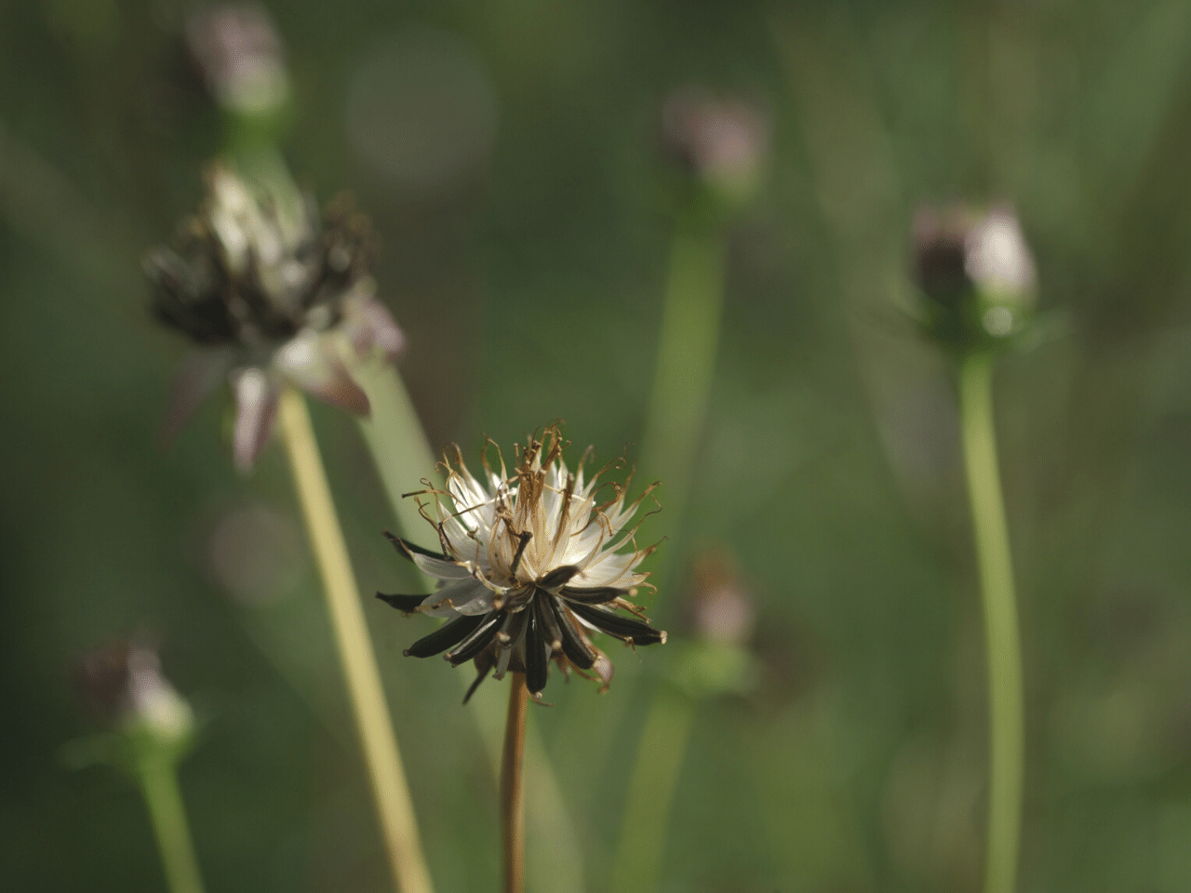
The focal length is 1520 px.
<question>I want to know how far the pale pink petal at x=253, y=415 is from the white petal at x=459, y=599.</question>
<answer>About 3.3cm</answer>
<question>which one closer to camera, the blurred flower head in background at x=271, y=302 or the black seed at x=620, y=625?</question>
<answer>The black seed</answer>
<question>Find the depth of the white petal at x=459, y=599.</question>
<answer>About 10.5cm</answer>
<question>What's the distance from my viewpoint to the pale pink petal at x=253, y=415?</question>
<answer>About 12.9cm</answer>
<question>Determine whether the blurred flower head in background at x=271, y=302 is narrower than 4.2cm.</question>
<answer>Yep</answer>
